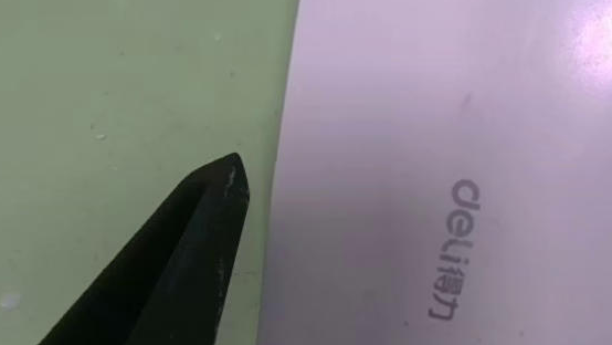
**Pixel (298, 85) vs pixel (34, 320), which is nearer the lens? Use a full sentence.**
Out of pixel (298, 85) and pixel (34, 320), closest to the camera is pixel (298, 85).

**Straight-line distance, pixel (415, 100) to pixel (298, 85)? Use a full sentence.**
The segment joining pixel (415, 100) and pixel (298, 85) has a length of 18 mm.

**whats closer to the camera pixel (266, 310) or pixel (90, 124)
Use a full sentence.**
Comparing pixel (266, 310) and pixel (90, 124), the smaller distance from the camera belongs to pixel (266, 310).

**Say which is more distant from the camera: pixel (162, 50) or pixel (415, 100). Use a full sentence.**
Between pixel (162, 50) and pixel (415, 100), the more distant from the lens is pixel (162, 50).

**How far does the camera sit from pixel (116, 96)? Use a full sentence.**
The z-distance from the camera to pixel (116, 96) is 153 mm.

**How far do you reckon pixel (90, 124) is from pixel (266, 310)? Use a full sentence.**
The vector from pixel (90, 124) to pixel (266, 310) has a length of 61 mm.

**how far is it pixel (34, 320) to pixel (116, 96)
Use a full sentence.**
The Euclidean distance from pixel (34, 320) to pixel (116, 96) measures 53 mm.

